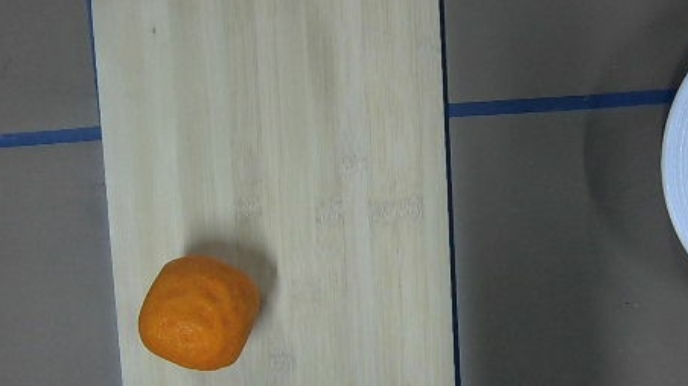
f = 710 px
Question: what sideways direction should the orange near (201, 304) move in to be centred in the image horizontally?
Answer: right

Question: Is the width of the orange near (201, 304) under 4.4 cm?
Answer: no

